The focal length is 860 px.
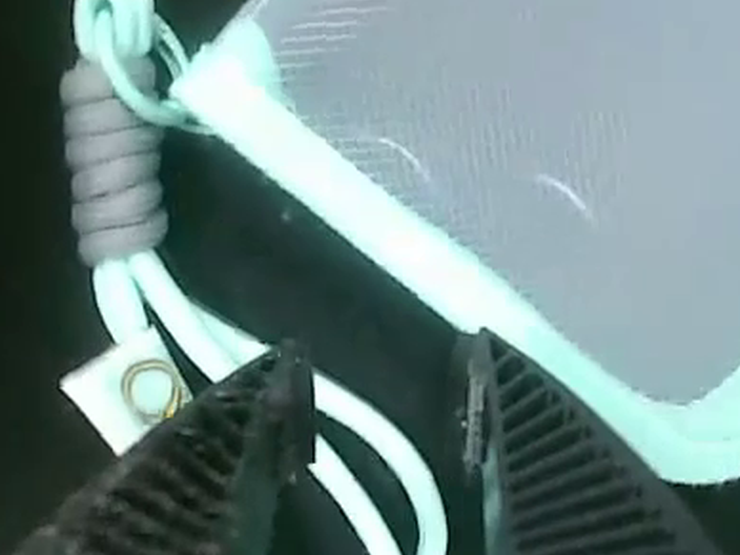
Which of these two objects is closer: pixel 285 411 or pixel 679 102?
pixel 285 411

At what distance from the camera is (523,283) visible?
167mm

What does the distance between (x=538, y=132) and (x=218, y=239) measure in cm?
6.4

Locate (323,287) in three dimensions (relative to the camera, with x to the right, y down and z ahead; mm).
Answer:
(-9, 2, 167)

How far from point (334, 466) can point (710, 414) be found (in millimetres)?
73

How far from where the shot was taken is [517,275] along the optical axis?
167 mm

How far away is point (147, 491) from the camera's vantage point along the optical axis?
0.329ft

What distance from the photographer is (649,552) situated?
3.57 inches

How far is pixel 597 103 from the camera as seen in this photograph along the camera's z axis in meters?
0.164

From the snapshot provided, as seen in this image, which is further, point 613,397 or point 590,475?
point 613,397

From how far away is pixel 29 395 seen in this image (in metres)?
0.167

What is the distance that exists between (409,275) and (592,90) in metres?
0.051

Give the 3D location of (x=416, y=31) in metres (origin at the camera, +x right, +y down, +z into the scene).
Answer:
(0.009, -0.046, 0.161)

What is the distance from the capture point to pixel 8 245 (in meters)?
0.164

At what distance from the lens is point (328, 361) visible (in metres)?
0.168

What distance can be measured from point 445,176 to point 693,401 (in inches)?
2.59
